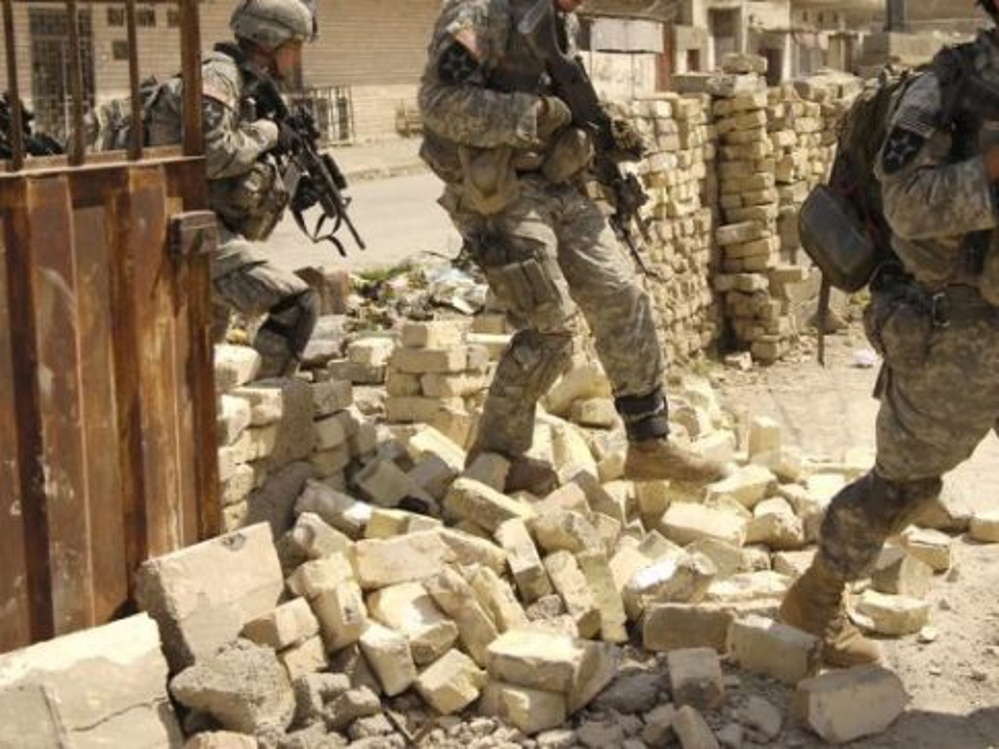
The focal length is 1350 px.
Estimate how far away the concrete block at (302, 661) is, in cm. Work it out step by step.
Edges: (284, 667), (324, 647)
True span ≈ 11.3 cm
Apparent span = √((324 - 284)² + (667 - 647)²) = 45 px
Distance from the camera = focal length · true span / apparent span = 1350 · 11.3 / 45 = 339.0 cm
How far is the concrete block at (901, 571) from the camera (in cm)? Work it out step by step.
Edges: (876, 563), (931, 589)
True span ≈ 19.6 cm
Apparent span = √((931 - 876)² + (589 - 563)²) = 61 px
Distance from the camera = focal length · true span / apparent span = 1350 · 19.6 / 61 = 433.8 cm
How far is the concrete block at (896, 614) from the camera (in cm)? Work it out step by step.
Edges: (850, 607), (930, 620)
True span ≈ 24.1 cm
Apparent span = √((930 - 850)² + (620 - 607)²) = 81 px
Distance from the camera = focal length · true span / apparent span = 1350 · 24.1 / 81 = 401.7 cm
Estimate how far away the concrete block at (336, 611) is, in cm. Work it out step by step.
Edges: (331, 586), (350, 646)
True span ≈ 16.2 cm
Apparent span = √((350 - 331)² + (646 - 586)²) = 63 px
Distance from the camera = focal length · true span / apparent span = 1350 · 16.2 / 63 = 347.1 cm
